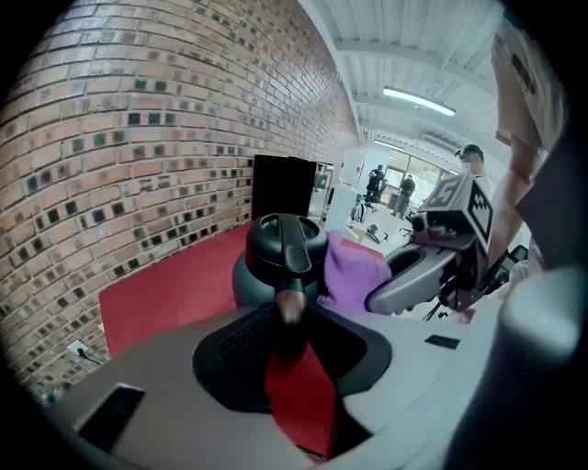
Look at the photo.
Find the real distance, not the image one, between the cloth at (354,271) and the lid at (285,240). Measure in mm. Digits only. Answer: 74
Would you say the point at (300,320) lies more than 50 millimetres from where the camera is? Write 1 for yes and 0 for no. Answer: 1
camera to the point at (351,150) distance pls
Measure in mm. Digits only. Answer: 1457
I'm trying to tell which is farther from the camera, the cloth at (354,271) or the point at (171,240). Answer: point at (171,240)
